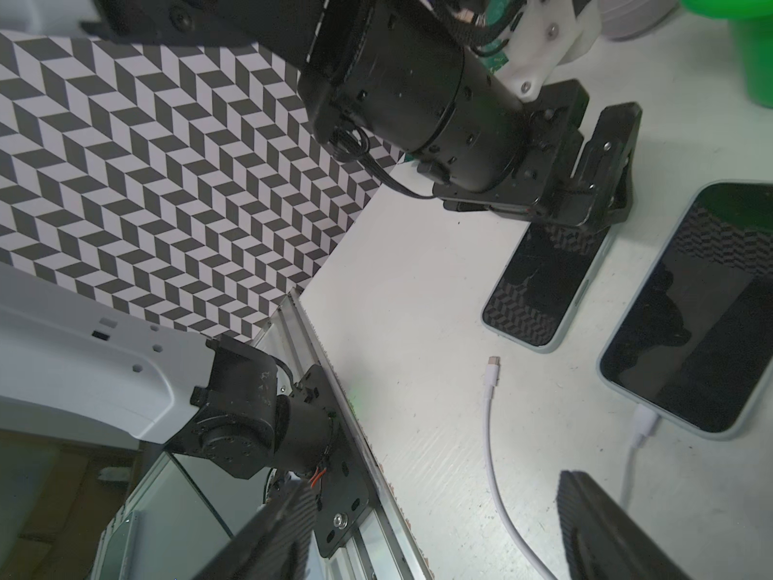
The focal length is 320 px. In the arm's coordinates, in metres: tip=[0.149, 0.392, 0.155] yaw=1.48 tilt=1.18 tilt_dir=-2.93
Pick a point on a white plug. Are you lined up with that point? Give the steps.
White plug: at (641, 421)
Where the gripper would land if it went straight down: (558, 519)
Gap right in the picture ≈ 0.058 m
Gap up in the picture ≈ 0.043 m
Picture right, in the arm's axes = (cos(yaw), sin(yaw)) = (cos(1.48), sin(1.48)) = (0.091, 0.996)
Picture up, in the arm's axes = (-sin(yaw), cos(yaw)) = (-0.996, 0.091)
Move = gap right * picture right + gap up * picture up = 0.058 * (0.091, 0.996) + 0.043 * (-0.996, 0.091) = (-0.038, 0.062) m
New position = tip + move = (0.149, 0.392) + (-0.038, 0.062) = (0.111, 0.454) m
Distance to move = sqrt((-0.038)^2 + 0.062^2) = 0.073 m
Lined up (within 0.02 m)? 0.073 >= 0.02, so no
